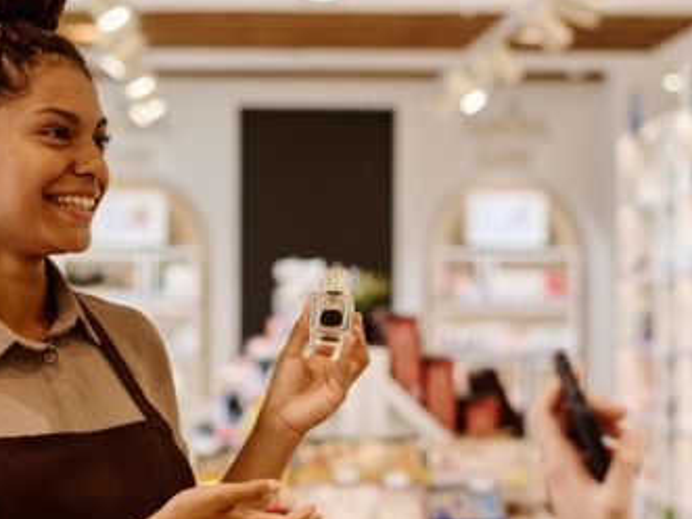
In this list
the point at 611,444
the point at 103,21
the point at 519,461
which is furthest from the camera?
the point at 103,21

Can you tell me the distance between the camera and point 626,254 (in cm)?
1083

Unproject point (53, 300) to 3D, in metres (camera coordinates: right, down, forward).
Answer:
(-0.36, 0.05, 1.83)

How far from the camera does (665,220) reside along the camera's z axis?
32.2ft

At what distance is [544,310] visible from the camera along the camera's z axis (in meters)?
12.3

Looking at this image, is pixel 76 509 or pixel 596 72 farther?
pixel 596 72

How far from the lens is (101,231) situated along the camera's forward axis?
12.4 metres

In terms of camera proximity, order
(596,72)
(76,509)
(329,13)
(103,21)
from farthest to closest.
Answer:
(596,72)
(329,13)
(103,21)
(76,509)

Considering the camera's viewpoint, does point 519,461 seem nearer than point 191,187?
Yes

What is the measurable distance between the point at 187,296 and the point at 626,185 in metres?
3.56

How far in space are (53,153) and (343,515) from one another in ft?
9.37

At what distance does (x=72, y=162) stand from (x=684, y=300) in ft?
26.0

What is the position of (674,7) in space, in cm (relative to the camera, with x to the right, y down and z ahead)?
(194, -149, 904)

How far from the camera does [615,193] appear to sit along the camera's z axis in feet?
38.2

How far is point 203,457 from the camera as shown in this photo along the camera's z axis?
5.07m

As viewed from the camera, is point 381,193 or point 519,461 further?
point 381,193

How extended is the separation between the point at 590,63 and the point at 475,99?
1789mm

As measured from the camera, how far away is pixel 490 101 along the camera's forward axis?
12281 millimetres

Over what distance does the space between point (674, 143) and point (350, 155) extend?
3.37 meters

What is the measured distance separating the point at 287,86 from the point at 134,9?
3185 millimetres

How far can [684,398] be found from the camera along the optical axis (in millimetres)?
9232

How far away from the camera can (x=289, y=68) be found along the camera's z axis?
11.7 m

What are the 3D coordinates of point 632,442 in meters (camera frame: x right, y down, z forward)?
(0.22, 0.14, 1.19)
